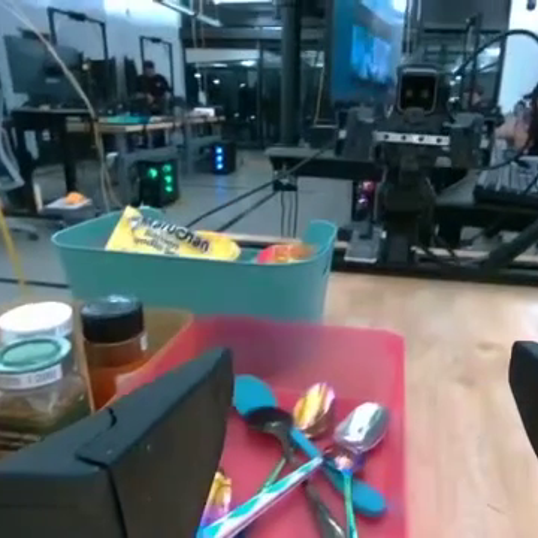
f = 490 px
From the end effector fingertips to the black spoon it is 11 in.
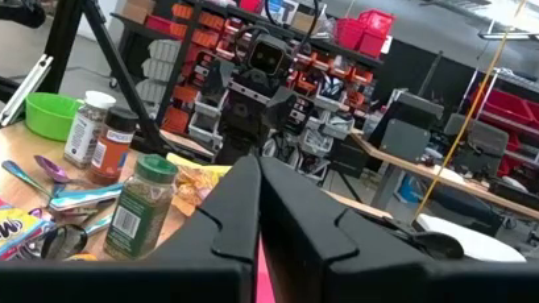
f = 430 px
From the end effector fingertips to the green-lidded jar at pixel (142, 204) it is 13 in.
